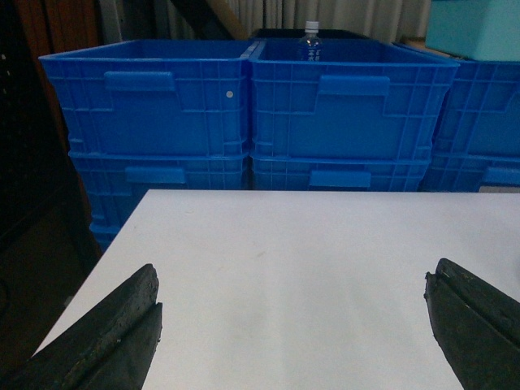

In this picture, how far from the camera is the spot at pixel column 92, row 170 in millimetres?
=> The camera is 570 millimetres from the spot at pixel column 92, row 170.
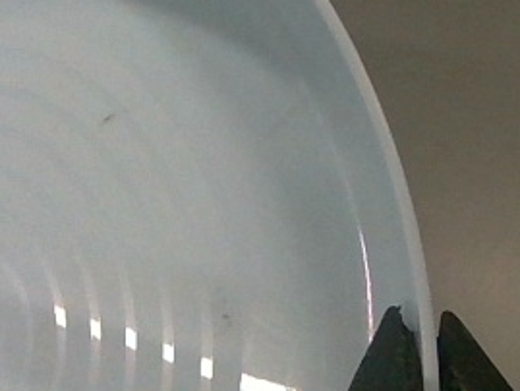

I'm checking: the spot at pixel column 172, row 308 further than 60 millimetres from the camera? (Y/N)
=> Y
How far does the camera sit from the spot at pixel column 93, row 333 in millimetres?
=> About 132 millimetres.
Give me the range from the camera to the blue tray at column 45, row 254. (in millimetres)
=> Close to 135 millimetres.
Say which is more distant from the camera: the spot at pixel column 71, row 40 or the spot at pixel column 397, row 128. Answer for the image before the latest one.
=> The spot at pixel column 71, row 40 is further.
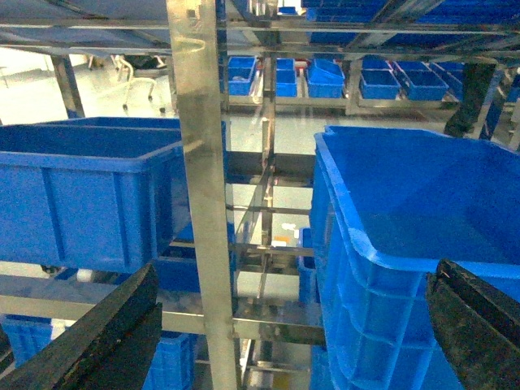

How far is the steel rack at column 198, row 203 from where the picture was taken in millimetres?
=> 332 millimetres from the camera.
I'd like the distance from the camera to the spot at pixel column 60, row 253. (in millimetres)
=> About 475 millimetres from the camera.
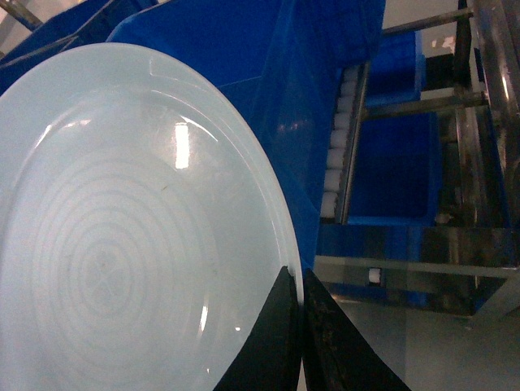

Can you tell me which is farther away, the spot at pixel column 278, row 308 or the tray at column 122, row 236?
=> The farther one is the tray at column 122, row 236.
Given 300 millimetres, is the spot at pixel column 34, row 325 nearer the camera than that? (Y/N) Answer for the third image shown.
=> N
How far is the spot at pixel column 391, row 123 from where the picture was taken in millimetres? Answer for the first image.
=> Depth: 529 millimetres.
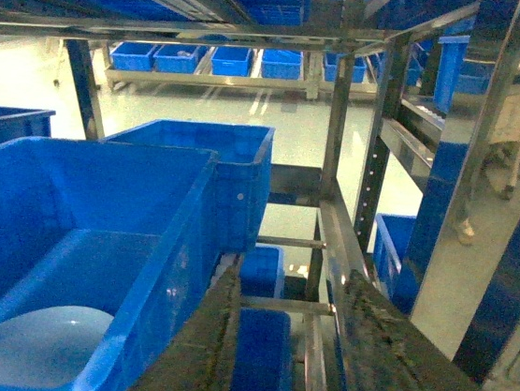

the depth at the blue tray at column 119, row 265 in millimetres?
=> Its depth is about 580 millimetres.
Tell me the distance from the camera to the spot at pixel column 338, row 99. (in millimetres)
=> Its depth is about 916 millimetres.
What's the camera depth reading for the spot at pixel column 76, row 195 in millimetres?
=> It's about 637 millimetres away.
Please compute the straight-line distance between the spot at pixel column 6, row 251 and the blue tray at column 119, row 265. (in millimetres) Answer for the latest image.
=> Looks like 179 millimetres.
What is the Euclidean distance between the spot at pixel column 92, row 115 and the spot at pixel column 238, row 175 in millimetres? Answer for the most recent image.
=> I'd say 623 millimetres.
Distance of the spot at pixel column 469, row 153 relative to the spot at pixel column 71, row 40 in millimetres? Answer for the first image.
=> About 965 millimetres, straight-line.
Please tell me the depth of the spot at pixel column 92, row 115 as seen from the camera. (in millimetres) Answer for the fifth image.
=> The camera is 1017 millimetres from the spot at pixel column 92, row 115.
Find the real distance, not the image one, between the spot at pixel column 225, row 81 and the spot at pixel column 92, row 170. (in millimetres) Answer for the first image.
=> Around 282 millimetres, point to point.
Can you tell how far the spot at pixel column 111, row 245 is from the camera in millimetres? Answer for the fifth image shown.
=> 622 millimetres from the camera.
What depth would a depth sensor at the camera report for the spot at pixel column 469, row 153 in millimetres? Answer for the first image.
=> About 587 millimetres from the camera.
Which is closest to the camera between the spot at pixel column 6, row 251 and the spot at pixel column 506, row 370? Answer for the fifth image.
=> The spot at pixel column 506, row 370, it seems.
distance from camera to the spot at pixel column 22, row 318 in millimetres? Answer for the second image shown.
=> 137 millimetres or so.
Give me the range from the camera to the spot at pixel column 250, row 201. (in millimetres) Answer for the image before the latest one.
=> That's 107 millimetres.
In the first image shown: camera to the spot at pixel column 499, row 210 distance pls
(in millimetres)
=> About 527 millimetres.
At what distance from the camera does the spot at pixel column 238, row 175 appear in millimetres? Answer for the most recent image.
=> 600 millimetres.
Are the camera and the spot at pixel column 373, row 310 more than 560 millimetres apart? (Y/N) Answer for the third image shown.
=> N
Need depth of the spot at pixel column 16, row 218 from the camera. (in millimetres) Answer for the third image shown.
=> It's roughly 466 millimetres from the lens.
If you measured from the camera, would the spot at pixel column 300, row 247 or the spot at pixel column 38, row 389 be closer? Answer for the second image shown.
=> The spot at pixel column 300, row 247 is nearer.
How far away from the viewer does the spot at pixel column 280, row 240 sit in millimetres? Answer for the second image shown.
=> Roughly 118 millimetres.
